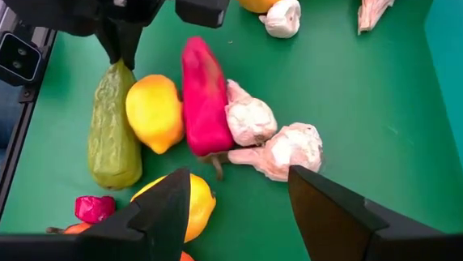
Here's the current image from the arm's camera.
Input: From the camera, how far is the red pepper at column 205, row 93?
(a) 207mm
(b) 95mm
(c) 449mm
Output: (a)
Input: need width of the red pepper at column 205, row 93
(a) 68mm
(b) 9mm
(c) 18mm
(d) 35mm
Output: (d)
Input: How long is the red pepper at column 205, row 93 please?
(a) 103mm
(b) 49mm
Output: (a)
